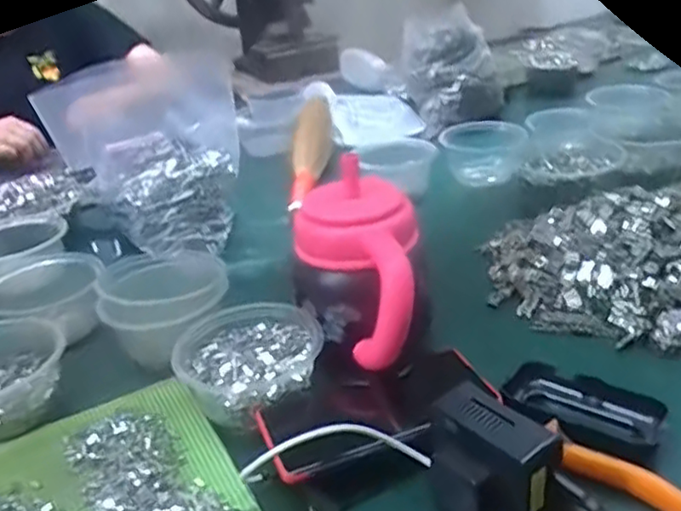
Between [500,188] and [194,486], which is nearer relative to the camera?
[194,486]

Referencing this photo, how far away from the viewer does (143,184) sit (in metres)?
0.84

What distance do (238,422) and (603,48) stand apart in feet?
4.17

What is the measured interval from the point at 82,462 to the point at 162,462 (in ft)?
0.22

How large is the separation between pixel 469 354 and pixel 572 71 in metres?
0.86

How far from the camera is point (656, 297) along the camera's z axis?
1.949ft

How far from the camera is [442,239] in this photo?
0.97m

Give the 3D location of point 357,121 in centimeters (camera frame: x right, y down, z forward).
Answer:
(3.0, -24.2, 121.5)

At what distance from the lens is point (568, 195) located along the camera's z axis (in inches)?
31.01

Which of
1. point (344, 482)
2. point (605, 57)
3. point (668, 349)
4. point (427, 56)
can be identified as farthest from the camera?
point (605, 57)

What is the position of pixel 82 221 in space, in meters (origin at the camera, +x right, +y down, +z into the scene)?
(-0.387, -0.050, 1.011)

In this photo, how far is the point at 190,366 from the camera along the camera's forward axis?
1.804ft

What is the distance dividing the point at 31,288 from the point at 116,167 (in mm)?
207

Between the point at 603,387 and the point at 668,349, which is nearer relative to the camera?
the point at 603,387

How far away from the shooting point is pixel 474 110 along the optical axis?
46.08 inches

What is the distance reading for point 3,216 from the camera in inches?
37.69

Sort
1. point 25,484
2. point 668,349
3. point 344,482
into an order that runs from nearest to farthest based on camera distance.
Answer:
point 344,482
point 25,484
point 668,349

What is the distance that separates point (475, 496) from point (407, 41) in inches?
39.28

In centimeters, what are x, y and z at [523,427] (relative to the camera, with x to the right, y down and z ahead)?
(10.6, 10.0, 39.1)

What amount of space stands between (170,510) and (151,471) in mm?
44

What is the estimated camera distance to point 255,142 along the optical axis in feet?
4.21

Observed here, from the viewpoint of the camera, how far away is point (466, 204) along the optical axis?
96.1cm

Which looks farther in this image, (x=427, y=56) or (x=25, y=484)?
(x=427, y=56)
